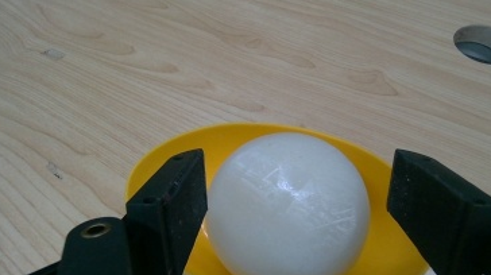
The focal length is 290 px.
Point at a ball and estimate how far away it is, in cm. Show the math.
Pixel: (286, 223)
Opposite edges: (230, 156), (344, 271)
Apparent span = sqrt((344 - 230)^2 + (271 - 156)^2) = 162 px
True span: about 6.0 cm
Depth = focal length * true span / apparent span = 290 * 6.0 / 162 = 10.7 cm
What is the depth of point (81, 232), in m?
0.064
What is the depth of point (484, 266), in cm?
7.0
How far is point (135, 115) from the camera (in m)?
0.217
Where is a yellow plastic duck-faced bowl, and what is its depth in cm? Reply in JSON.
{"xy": [390, 267], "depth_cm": 11.1}
